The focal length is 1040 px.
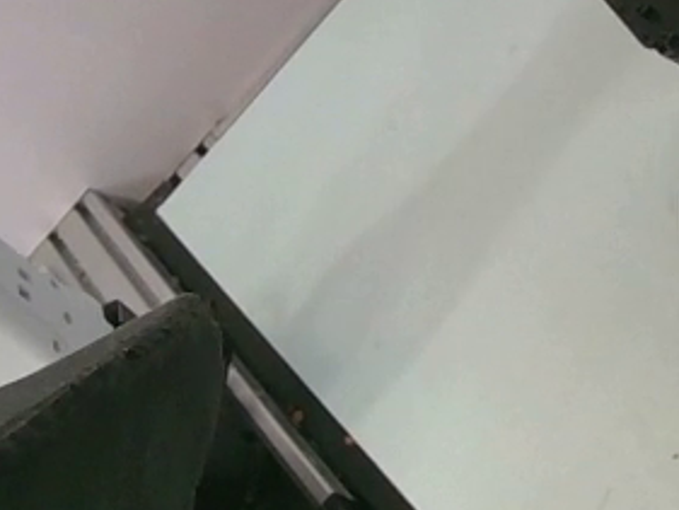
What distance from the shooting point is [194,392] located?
146 mm

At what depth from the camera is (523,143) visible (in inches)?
23.86

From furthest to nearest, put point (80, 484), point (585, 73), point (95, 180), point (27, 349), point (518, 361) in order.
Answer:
point (95, 180) > point (585, 73) > point (518, 361) > point (27, 349) > point (80, 484)

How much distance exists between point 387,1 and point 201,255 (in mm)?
218

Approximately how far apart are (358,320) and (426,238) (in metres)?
0.06

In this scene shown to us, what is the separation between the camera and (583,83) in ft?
1.96

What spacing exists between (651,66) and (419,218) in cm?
16.5

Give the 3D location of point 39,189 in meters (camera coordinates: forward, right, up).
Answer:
(0.822, -0.217, 0.050)

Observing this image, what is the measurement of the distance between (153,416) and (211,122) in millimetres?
745

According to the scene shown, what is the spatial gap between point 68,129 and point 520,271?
0.39 m

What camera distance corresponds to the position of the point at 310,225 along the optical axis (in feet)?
2.24

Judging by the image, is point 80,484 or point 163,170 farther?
point 163,170

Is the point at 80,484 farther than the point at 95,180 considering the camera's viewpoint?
No

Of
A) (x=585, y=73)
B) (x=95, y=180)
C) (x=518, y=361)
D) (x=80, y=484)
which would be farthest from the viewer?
(x=95, y=180)

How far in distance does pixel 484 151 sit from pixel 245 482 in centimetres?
23.3

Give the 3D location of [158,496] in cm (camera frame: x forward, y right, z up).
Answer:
(13.4, -2.1, -2.9)

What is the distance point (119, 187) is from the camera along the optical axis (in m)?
0.85

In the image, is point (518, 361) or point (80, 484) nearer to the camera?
point (80, 484)

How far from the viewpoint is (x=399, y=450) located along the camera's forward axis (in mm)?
563

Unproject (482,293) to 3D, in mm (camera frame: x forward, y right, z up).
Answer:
(577, 80, -21)

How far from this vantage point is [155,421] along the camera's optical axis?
0.433 ft

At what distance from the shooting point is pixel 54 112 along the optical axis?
31.32 inches

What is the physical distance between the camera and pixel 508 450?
1.720 feet
